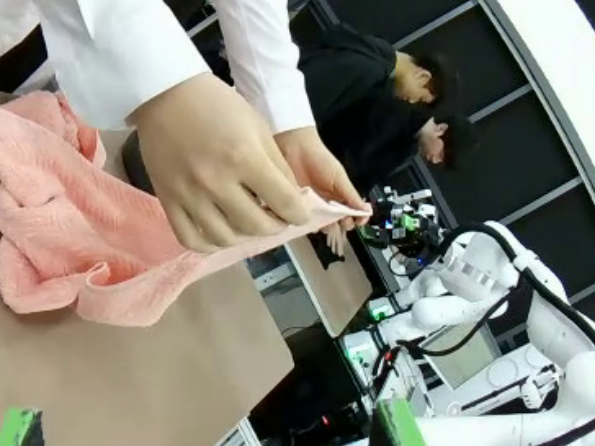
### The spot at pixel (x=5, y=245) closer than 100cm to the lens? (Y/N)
Y

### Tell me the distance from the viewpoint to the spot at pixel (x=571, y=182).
Estimated at 461.8cm.

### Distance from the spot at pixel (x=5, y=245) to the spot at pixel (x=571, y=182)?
My estimate is 480.8cm.

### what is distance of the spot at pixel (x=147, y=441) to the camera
68.5cm from the camera.

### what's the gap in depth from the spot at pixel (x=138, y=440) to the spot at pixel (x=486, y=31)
The spot at pixel (x=486, y=31) sits 394.7cm further back.

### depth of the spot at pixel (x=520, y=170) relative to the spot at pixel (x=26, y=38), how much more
Estimated 401.3cm.

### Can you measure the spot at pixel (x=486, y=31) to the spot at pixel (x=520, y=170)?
They're about 117.4cm apart.

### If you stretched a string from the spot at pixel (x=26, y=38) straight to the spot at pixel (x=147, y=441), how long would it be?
I get 56.3cm.

